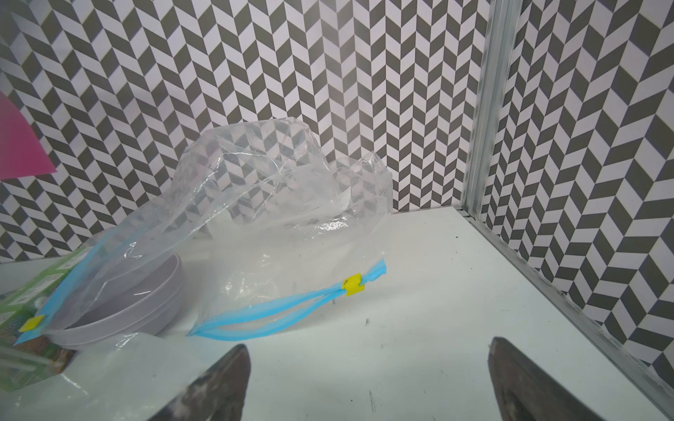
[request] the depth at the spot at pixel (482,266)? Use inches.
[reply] about 13.8in
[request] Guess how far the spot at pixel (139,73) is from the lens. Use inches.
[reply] about 14.3in
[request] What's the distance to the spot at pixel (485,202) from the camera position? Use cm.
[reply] about 50.1cm
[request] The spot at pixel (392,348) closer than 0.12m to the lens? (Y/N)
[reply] N
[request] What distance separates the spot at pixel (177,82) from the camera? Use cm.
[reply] about 37.4cm
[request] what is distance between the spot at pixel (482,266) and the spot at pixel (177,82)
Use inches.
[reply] about 21.4in
